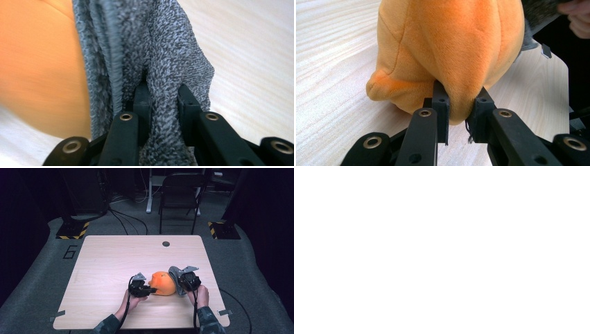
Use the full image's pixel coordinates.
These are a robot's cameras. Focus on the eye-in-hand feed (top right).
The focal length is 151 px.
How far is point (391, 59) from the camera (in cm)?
9.1
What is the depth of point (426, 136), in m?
0.057
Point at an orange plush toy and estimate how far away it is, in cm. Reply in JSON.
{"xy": [452, 52], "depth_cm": 7.4}
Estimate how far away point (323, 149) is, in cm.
10.8
